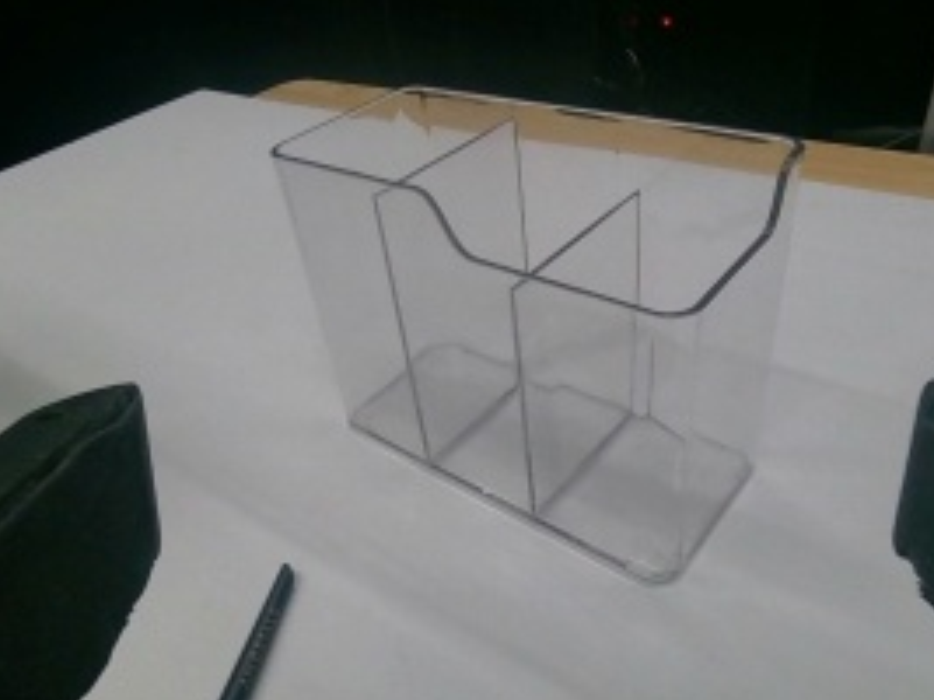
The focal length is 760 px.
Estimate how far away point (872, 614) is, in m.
0.185
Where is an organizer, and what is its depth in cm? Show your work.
Pixel: (522, 222)
Opposite edges: (315, 298), (768, 366)
Apparent size = sqrt((768 - 315)**2 + (366 - 298)**2) = 458 px
Real size ~ 13.0 cm
Distance = focal length * real size / apparent size = 760 * 13.0 / 458 = 21.6 cm
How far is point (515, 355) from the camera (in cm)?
18.4
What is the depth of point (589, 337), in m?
0.164
